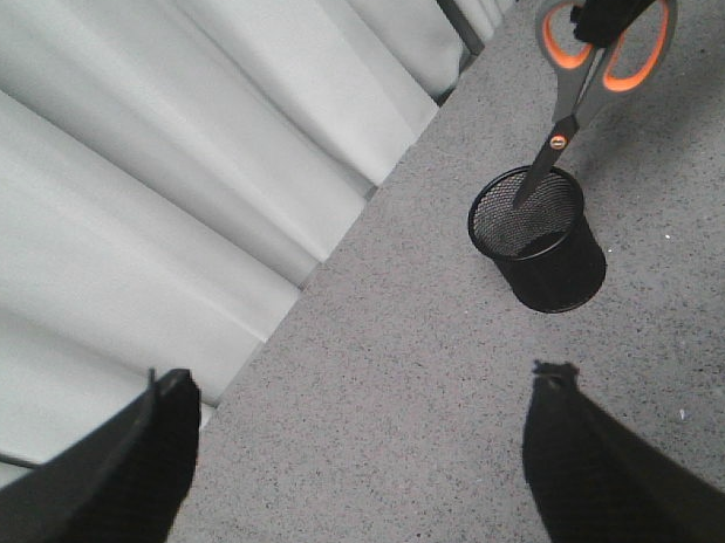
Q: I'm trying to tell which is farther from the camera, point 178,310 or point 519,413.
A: point 178,310
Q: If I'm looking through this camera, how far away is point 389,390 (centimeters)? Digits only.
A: 53.8
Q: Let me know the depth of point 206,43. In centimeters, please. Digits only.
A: 51.6
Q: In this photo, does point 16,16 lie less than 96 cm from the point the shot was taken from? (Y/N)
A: Y
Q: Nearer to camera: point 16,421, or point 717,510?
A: point 717,510
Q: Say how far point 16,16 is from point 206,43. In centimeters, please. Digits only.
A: 15.1
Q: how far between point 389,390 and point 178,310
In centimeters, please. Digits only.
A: 22.3
